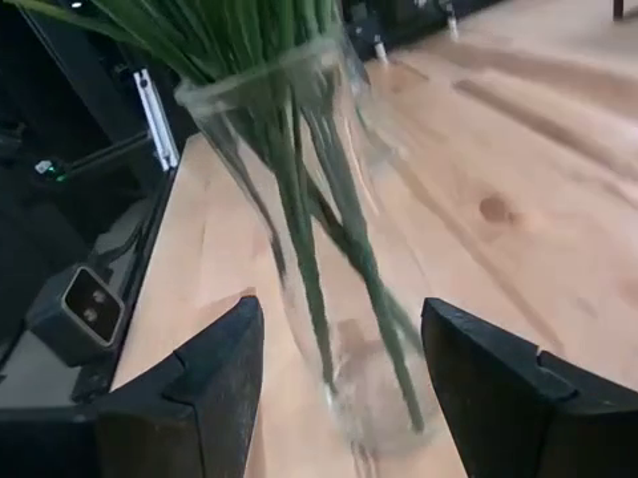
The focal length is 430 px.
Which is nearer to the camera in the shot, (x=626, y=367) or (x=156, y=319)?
(x=626, y=367)

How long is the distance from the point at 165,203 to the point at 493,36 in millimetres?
430

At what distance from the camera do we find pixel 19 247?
6.469 ft

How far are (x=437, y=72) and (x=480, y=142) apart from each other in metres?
0.196

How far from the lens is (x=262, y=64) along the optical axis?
104mm

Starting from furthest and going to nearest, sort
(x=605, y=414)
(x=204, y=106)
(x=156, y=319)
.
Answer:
(x=156, y=319) > (x=204, y=106) > (x=605, y=414)

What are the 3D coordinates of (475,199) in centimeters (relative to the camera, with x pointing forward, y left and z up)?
(27.4, -9.8, 2.5)

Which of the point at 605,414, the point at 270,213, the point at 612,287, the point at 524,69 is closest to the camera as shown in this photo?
the point at 605,414

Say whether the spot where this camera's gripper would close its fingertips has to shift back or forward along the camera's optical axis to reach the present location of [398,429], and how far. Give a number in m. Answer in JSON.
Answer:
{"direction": "forward", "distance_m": 0.063}

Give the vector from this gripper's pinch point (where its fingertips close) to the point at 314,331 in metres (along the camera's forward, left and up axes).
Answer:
(0.050, 0.010, -0.016)

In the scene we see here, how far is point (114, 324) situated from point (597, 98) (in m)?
0.374

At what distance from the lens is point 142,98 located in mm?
584

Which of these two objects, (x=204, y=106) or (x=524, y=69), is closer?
(x=204, y=106)

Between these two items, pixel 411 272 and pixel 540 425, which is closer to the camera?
pixel 540 425

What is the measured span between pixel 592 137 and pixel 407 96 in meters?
0.217

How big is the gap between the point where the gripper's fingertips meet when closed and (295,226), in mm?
35

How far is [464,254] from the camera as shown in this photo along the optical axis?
9.41 inches

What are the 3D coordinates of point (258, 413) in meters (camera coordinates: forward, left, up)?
(0.203, 0.029, -0.083)

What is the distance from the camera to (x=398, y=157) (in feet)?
1.176

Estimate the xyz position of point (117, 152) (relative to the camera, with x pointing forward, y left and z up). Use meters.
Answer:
(0.647, 0.307, 0.133)

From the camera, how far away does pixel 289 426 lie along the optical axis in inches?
7.53

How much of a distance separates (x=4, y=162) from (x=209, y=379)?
707 mm

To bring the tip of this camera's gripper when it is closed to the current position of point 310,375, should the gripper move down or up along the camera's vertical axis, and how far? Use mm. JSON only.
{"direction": "down", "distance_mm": 48}

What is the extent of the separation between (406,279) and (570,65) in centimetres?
27.9

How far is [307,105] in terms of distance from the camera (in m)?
0.112

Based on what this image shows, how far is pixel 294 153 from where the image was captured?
0.118m

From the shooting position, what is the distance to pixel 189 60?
0.348 feet
